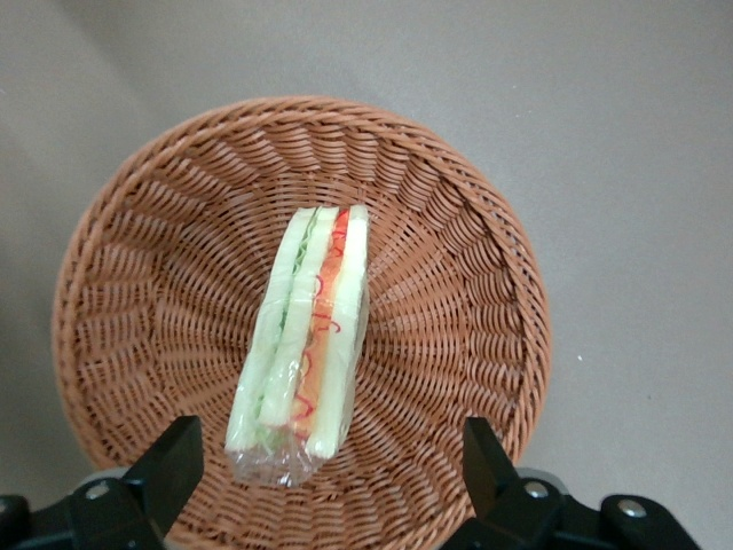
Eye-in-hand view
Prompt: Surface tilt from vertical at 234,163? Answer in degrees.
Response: 28

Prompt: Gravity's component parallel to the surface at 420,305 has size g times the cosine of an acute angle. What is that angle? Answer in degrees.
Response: 87

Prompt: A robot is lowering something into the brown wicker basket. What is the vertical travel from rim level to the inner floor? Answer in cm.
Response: 4.6

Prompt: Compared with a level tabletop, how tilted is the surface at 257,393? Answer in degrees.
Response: 47

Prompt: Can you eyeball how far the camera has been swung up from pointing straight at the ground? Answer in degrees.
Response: 7

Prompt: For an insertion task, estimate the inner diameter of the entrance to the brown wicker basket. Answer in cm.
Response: 26.5

